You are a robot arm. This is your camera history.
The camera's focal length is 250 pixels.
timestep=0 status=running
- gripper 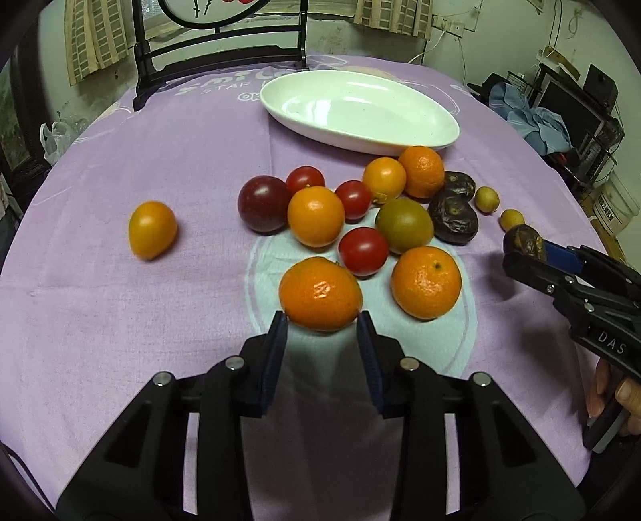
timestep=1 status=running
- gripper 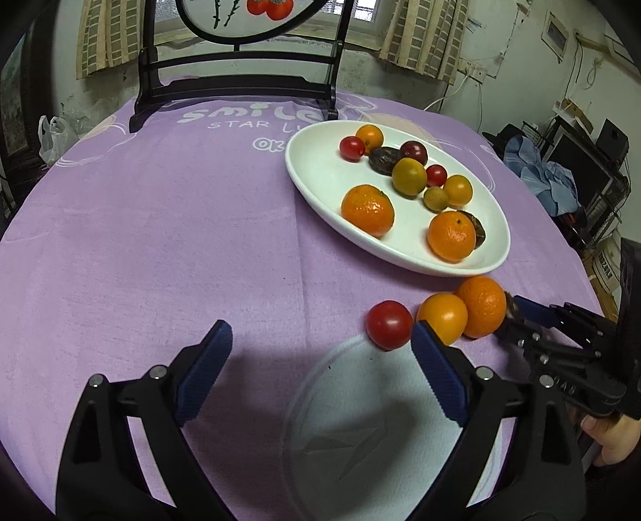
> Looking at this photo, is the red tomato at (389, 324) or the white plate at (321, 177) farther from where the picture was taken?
the white plate
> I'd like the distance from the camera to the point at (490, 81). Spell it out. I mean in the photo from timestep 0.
twenty-nine inches
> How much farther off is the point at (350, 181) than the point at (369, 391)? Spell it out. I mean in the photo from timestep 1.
five inches
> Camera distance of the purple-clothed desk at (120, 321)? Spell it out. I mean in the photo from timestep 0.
five inches
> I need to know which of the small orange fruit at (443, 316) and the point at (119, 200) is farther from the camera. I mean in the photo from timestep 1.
the point at (119, 200)
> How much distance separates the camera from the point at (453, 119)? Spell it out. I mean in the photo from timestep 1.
twenty-one inches
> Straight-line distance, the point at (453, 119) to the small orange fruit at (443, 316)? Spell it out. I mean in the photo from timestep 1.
twenty-five inches
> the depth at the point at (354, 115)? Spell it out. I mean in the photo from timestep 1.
sixteen inches
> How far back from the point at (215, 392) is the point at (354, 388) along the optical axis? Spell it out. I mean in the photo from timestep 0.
two inches
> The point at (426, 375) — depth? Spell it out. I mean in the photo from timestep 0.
three inches
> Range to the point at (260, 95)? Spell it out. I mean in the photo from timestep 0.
nine inches
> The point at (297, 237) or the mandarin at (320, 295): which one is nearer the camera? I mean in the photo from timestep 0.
the mandarin at (320, 295)
